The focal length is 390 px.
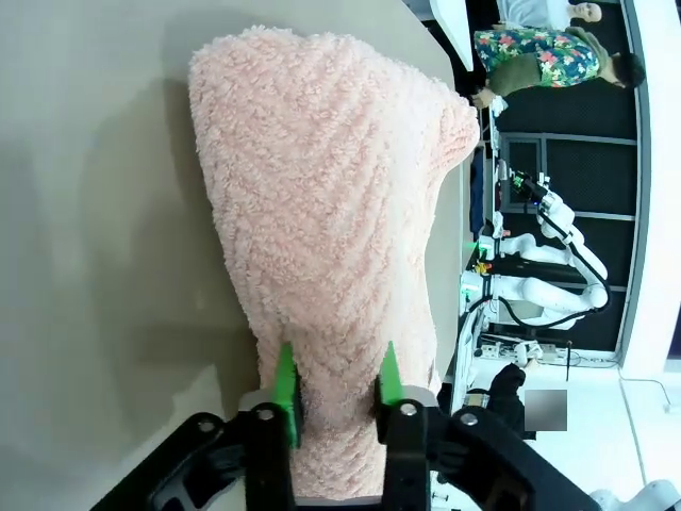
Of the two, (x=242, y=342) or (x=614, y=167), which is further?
(x=614, y=167)

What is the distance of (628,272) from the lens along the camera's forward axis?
372.5cm

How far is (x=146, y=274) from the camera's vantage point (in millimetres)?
118

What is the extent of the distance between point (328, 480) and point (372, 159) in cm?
11.9

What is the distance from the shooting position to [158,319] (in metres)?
0.12

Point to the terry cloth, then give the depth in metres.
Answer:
(331, 213), 0.116 metres

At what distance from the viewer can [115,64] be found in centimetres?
9.6

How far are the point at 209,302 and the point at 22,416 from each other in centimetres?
8.5

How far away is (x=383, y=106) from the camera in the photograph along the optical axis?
120 mm

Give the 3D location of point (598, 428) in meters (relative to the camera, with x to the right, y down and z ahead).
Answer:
(2.656, 1.706, 3.057)

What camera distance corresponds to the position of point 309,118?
0.362 feet

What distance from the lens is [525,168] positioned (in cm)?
402.9

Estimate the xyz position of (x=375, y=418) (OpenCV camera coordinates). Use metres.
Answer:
(0.013, 0.056, 0.131)

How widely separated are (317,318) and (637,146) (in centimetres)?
479.1

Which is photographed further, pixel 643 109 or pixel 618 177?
pixel 618 177

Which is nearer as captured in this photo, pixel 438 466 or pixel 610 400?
pixel 438 466

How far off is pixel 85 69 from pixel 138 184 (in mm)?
42

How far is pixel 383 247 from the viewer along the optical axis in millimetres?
123
